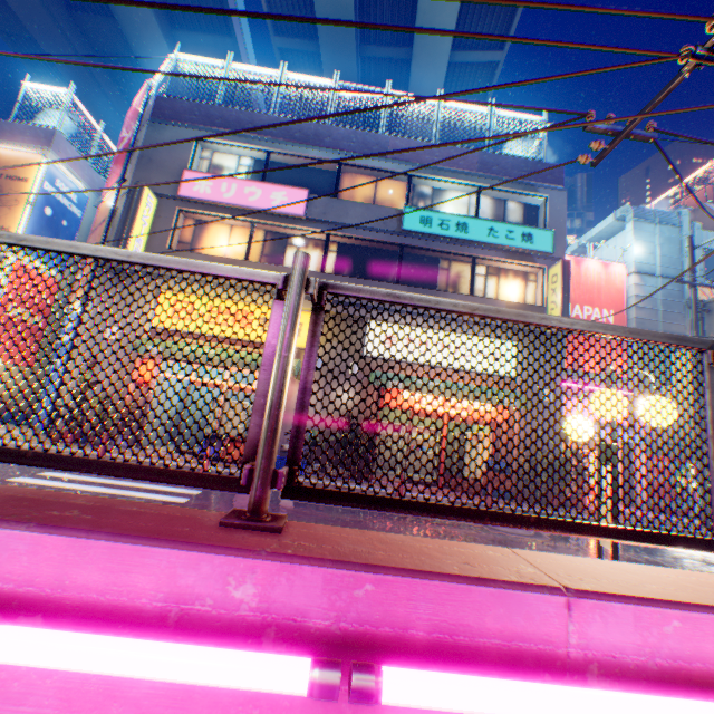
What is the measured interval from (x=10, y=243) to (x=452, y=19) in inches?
981

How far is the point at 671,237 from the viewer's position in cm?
1557

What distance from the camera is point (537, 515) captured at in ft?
6.03

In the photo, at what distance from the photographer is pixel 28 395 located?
16.5 m

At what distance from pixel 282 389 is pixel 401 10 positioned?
1062 inches

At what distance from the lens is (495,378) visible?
13.0 m

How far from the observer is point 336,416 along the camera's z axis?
12.1m

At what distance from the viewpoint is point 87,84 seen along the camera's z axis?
1066 inches

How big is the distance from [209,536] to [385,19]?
91.5 ft

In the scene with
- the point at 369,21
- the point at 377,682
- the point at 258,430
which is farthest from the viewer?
the point at 369,21

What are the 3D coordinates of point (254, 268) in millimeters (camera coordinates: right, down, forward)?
(-3592, -3121, 12562)

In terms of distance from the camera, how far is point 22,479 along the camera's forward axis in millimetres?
6578

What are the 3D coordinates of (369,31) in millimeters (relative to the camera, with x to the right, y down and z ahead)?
(765, -19400, 21297)

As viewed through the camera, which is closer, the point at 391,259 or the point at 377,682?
the point at 377,682

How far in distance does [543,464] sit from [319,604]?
39.4 ft

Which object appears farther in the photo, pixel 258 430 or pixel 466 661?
pixel 258 430

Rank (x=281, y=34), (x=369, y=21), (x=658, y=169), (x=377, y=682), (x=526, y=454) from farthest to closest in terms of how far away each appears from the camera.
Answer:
(x=658, y=169), (x=281, y=34), (x=369, y=21), (x=526, y=454), (x=377, y=682)

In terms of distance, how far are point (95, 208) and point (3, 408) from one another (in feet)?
36.3

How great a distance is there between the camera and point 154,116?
528 inches

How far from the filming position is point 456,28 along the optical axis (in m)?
20.5

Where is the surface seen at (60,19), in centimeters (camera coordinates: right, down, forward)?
(-1899, -2164, 2289)

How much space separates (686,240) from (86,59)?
123ft

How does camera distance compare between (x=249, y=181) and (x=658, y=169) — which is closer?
(x=249, y=181)
